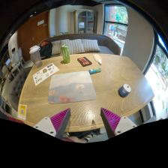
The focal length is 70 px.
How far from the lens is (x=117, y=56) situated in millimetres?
649

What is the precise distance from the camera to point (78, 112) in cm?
27.8

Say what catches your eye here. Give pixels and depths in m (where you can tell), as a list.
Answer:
- dark book [84, 61]: 0.505 m
- grey mouse mat [72, 86]: 0.369 m
- green can [65, 54]: 0.451 m
- printed sheet [45, 73]: 0.446 m
- clear jug [35, 55]
- teal marker [94, 71]: 0.433 m

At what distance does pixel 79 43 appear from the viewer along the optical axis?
1.15 m

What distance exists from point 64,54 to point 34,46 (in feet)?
1.01

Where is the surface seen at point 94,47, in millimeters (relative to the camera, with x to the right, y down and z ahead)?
(207, -695, 1114)

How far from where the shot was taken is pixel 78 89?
1.174 feet

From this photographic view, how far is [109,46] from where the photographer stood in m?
1.22

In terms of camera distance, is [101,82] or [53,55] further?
[53,55]

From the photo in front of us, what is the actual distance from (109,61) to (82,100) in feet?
1.48

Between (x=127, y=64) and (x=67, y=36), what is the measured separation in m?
1.36

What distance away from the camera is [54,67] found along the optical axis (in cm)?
48.9

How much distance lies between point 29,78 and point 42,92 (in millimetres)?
251

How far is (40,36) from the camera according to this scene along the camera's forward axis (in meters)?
1.78

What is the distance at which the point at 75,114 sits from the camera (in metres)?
0.27

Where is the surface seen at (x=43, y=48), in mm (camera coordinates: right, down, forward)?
(-900, -778, 1064)

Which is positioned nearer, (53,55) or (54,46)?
(53,55)

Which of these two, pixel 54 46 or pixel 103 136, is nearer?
pixel 103 136
